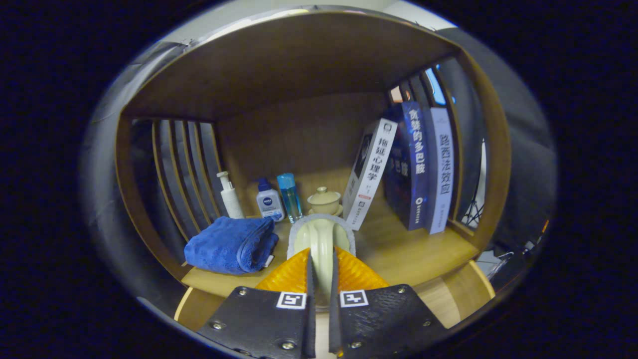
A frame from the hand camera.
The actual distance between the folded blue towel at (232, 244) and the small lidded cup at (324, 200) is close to 22.1 cm.
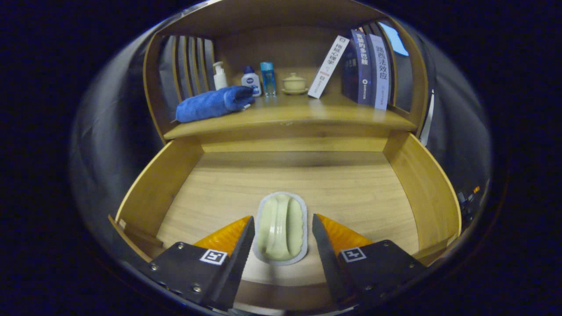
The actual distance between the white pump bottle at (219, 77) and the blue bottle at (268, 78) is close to 16.2 cm.
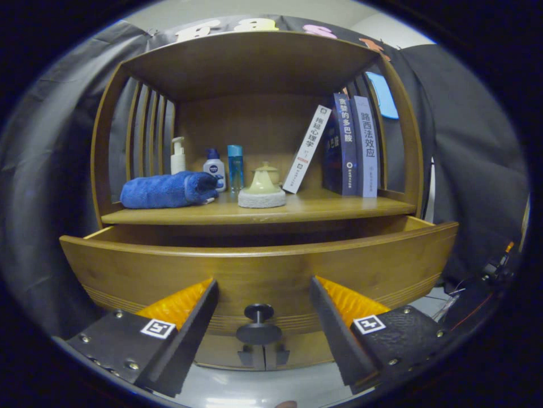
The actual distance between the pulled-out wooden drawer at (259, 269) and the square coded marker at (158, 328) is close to 9.4 cm.
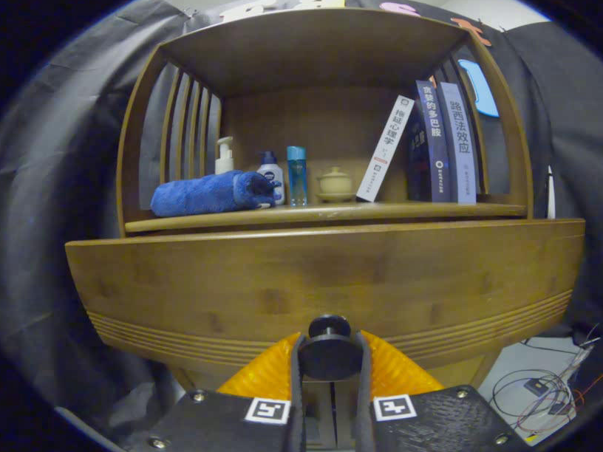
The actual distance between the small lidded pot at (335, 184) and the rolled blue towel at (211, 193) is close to 25.0 cm.
